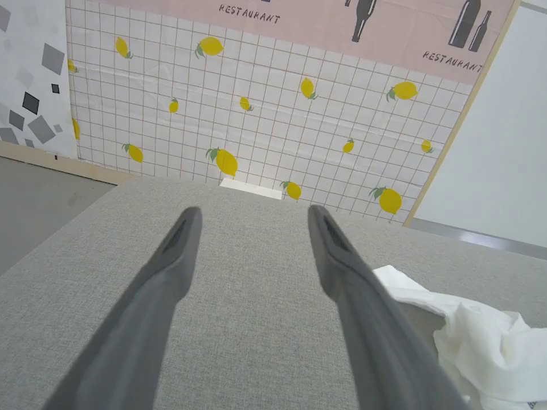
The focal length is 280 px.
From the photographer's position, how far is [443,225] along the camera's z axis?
1.265 m

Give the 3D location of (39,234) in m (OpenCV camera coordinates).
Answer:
(-0.690, 0.090, 0.749)

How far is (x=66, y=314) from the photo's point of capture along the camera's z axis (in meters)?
0.221

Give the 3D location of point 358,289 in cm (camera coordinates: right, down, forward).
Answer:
(2.6, 2.7, 9.2)

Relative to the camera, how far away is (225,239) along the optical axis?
357mm

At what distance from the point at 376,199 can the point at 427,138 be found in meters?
0.246

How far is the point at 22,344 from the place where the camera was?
7.54 inches

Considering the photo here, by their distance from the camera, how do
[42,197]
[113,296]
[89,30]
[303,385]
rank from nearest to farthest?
1. [303,385]
2. [113,296]
3. [89,30]
4. [42,197]

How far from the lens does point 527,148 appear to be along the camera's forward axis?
109.2 cm

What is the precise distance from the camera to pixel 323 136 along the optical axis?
0.922m

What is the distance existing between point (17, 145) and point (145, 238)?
1.102 m

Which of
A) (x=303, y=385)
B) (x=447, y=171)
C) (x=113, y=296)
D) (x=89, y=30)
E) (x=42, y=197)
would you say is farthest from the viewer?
(x=447, y=171)

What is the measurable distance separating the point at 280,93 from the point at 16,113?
0.965 meters

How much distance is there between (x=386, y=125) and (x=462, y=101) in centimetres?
21.8

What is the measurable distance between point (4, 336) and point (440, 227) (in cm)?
140.6

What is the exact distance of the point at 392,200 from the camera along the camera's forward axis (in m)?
1.019

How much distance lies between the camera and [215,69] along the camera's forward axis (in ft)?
2.726

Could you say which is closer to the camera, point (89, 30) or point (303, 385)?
point (303, 385)

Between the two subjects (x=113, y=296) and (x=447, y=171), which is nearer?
(x=113, y=296)

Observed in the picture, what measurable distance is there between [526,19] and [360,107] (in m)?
0.612

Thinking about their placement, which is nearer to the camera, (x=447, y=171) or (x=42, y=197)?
(x=42, y=197)

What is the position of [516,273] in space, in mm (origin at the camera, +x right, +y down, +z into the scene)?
(367, 103, 453)

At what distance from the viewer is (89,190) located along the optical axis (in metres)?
0.979
